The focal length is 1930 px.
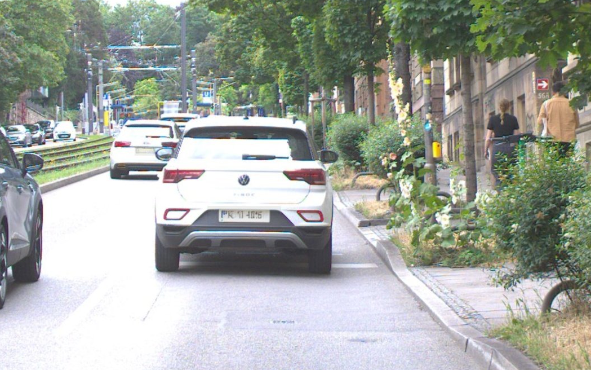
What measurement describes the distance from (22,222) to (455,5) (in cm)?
652

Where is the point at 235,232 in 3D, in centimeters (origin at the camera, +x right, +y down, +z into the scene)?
(-56, 45, 1820)

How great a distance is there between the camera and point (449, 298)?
16.2 m

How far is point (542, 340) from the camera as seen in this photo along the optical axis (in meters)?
11.5

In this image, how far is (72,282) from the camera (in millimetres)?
18248

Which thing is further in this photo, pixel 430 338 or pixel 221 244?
pixel 221 244

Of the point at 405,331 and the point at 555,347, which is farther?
the point at 405,331

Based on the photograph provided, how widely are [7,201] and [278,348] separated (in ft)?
9.19

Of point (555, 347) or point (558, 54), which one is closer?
point (555, 347)

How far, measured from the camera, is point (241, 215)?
1813 centimetres

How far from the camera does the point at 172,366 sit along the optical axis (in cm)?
1206

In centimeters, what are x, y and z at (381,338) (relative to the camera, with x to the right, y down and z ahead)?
(62, 109, 1383)

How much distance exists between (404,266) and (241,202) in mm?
2444

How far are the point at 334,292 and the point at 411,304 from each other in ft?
3.76

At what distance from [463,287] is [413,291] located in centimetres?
54

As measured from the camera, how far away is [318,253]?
60.7 ft

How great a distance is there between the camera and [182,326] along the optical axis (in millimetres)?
14543

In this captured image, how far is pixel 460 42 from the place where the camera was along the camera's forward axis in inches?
802

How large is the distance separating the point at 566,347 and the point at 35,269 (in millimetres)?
7027

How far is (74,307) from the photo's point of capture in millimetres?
15786

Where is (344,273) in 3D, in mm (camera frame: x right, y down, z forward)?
(475, 851, 18710)

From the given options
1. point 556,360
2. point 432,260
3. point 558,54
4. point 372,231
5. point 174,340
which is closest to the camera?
point 556,360

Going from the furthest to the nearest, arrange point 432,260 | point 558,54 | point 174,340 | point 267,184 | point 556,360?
1. point 432,260
2. point 267,184
3. point 174,340
4. point 558,54
5. point 556,360
